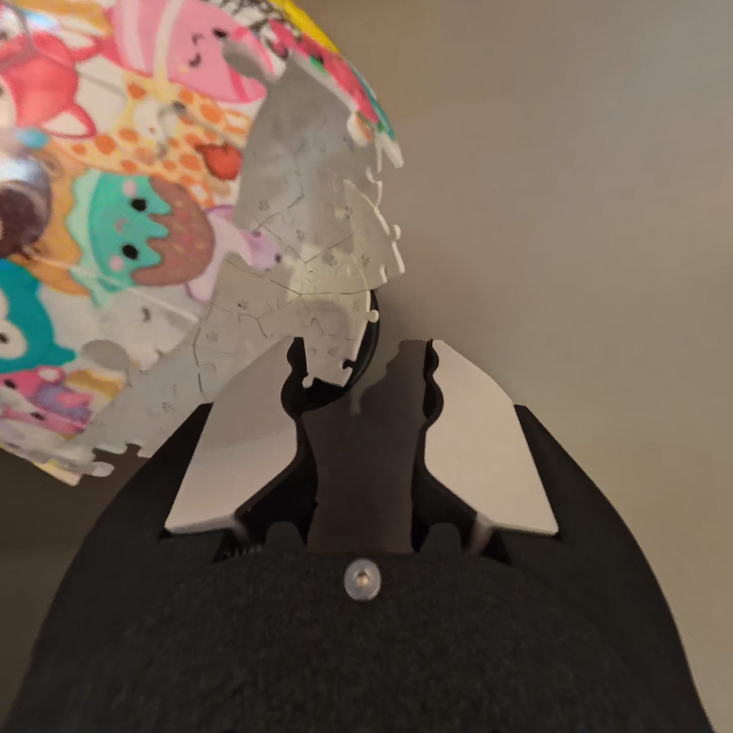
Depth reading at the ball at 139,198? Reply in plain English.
It's 38 millimeters away.
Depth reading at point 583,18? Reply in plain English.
It's 166 millimeters away.
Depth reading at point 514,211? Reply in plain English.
It's 159 millimeters away.
